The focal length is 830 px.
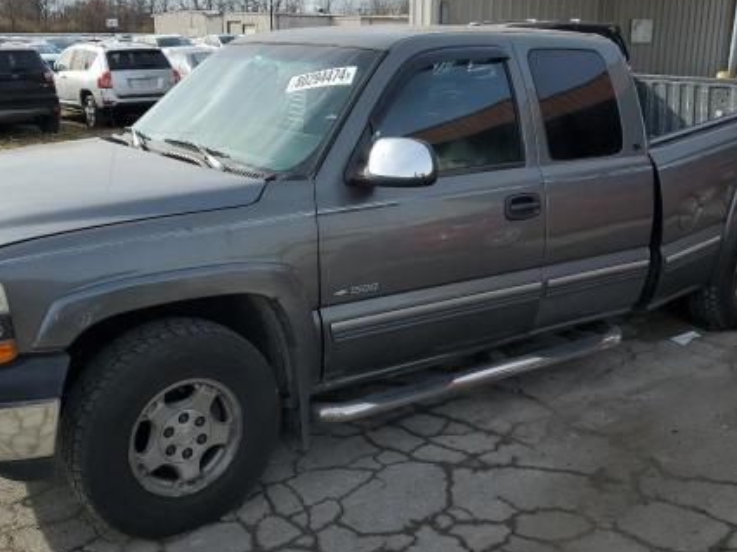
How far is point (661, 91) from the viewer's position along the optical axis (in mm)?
6094

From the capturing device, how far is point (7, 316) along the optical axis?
255 centimetres

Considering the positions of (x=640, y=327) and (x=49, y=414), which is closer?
(x=49, y=414)

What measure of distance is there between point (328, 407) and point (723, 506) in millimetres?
1648

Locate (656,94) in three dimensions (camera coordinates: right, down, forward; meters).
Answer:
(2.10, -1.32, 6.11)

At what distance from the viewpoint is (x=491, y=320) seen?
12.6 ft

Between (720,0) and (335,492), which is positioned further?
(720,0)

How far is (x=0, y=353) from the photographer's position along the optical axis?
2.59m

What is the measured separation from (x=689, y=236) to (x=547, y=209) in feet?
4.02

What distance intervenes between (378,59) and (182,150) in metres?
0.95

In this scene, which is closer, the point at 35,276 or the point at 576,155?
the point at 35,276

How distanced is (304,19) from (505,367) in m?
53.6

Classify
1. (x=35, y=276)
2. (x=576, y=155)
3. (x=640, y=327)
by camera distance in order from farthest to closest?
(x=640, y=327) → (x=576, y=155) → (x=35, y=276)

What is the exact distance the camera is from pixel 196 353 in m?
2.91

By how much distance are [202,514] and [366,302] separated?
3.40 feet

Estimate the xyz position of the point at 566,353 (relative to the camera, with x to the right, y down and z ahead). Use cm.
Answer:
(97, 38, 415)

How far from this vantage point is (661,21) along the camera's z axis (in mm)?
17085

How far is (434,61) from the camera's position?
3.61 meters

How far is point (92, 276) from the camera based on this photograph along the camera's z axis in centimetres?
268

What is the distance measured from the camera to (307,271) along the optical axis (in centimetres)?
317

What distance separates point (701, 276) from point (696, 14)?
48.5 feet

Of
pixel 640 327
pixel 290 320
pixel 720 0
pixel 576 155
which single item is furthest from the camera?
pixel 720 0

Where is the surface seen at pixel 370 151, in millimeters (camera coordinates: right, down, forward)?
(5, -483, 3219)
